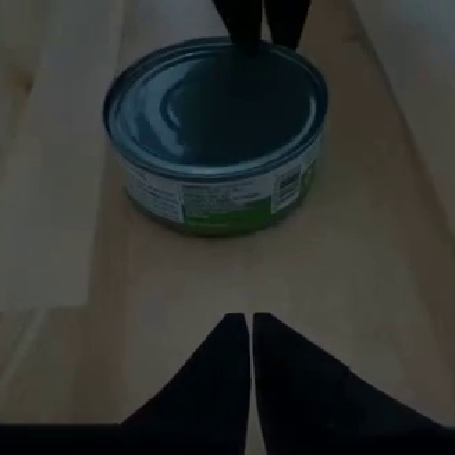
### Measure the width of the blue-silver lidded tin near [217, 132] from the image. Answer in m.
Roughly 0.076 m.

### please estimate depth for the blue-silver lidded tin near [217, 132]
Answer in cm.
The camera is 16.3 cm from the blue-silver lidded tin near [217, 132].

